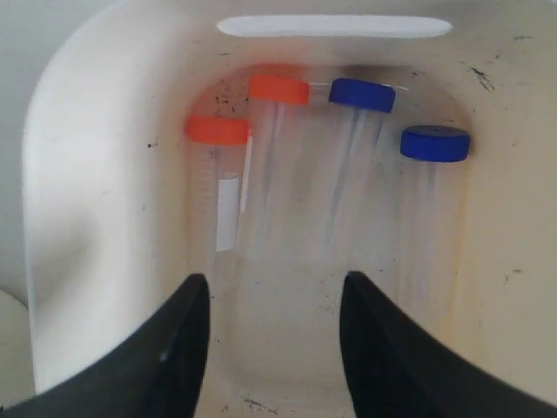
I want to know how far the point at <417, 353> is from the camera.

78 millimeters

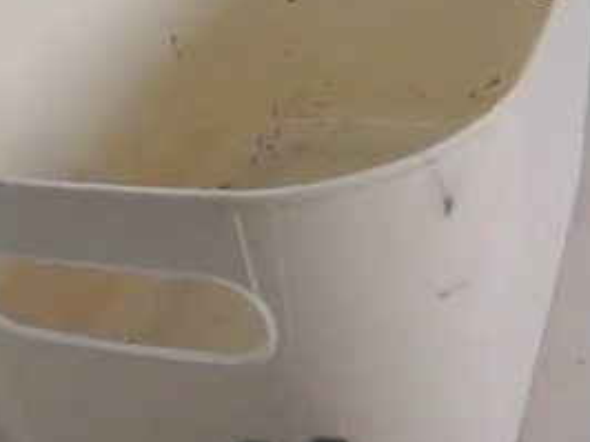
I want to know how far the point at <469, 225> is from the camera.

233 millimeters

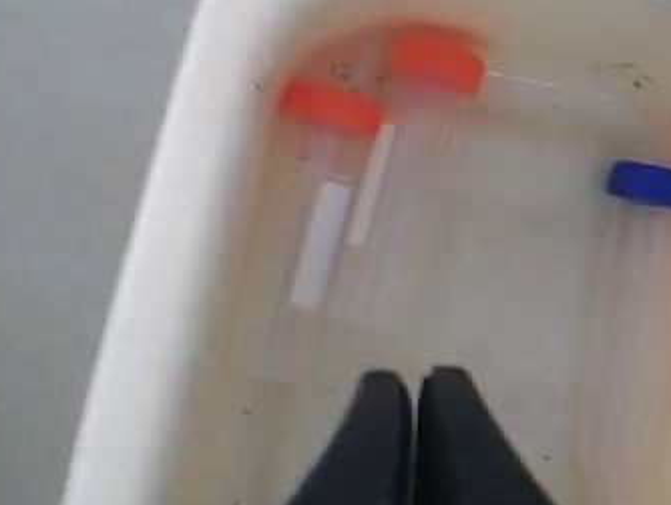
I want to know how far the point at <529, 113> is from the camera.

361 millimeters

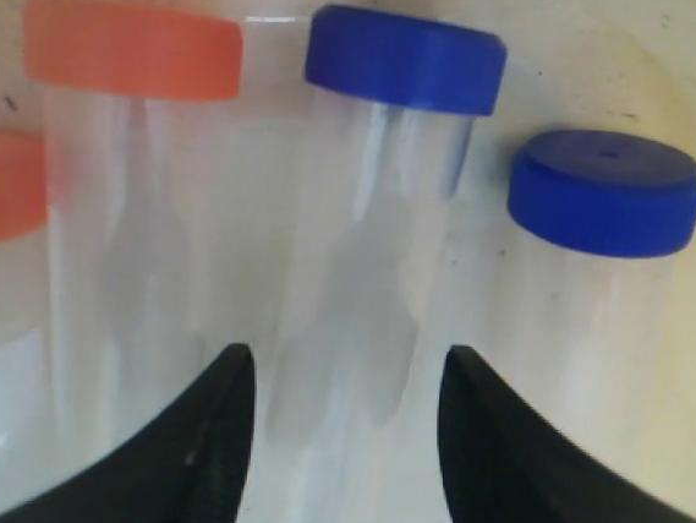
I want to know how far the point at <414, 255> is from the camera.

133 millimeters

